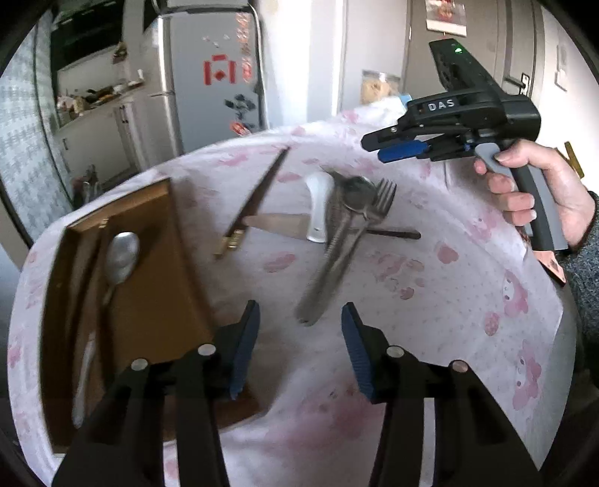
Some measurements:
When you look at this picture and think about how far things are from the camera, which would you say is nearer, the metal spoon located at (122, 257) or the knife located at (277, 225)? The metal spoon.
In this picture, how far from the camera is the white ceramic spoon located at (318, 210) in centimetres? About 23.9 centimetres.
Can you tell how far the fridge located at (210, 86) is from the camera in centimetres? About 65.2 centimetres.
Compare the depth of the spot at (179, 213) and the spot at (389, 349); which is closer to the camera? The spot at (389, 349).
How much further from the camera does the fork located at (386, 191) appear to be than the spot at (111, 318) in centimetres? About 14.7 centimetres.
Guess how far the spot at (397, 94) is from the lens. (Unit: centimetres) About 40.4 centimetres.
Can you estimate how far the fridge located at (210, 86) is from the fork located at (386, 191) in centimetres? About 77.6 centimetres.
